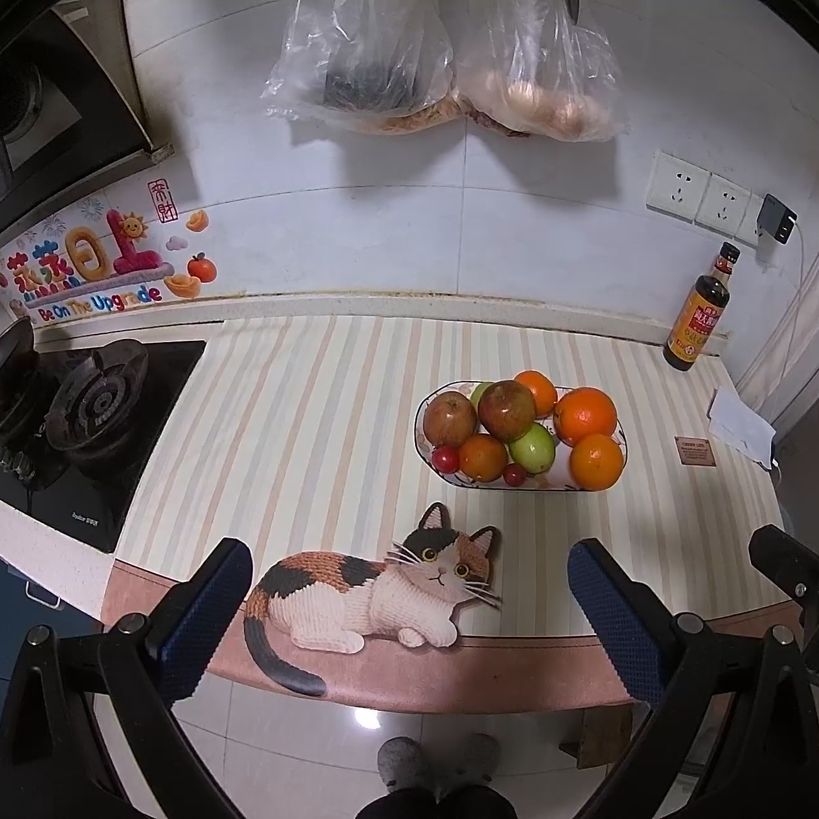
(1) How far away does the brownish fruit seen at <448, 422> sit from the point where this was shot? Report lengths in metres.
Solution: Roughly 0.422 m.
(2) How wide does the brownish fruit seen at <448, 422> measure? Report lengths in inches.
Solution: Just about 2.5 in.
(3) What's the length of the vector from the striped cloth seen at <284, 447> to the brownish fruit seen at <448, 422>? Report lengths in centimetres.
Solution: They're about 21.7 cm apart.
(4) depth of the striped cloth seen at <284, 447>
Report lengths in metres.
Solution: 0.484 m or so.
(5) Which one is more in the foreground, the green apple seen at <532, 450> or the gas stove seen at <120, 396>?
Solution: The green apple, I think.
